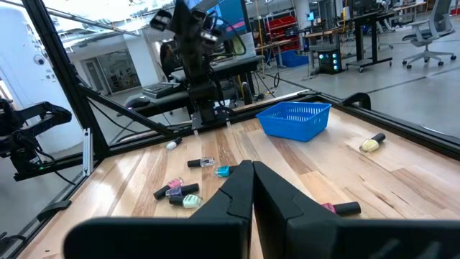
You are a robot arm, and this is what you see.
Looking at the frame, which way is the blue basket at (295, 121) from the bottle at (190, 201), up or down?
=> Up
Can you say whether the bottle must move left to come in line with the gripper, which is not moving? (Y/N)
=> N
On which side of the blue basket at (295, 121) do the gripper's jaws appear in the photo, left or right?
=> Left
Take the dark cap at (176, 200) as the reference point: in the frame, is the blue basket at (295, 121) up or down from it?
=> Up
